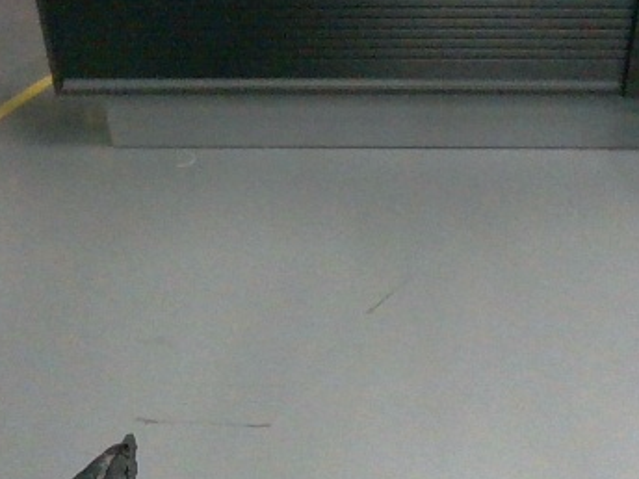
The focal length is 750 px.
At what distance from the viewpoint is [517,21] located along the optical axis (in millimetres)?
1637

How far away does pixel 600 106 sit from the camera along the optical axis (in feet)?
5.740

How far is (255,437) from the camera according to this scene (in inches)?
37.46

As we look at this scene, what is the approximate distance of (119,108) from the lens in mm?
1866

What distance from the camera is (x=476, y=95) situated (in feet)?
5.786

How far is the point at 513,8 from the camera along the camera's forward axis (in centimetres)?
162.7

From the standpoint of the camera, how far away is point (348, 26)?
168.0cm
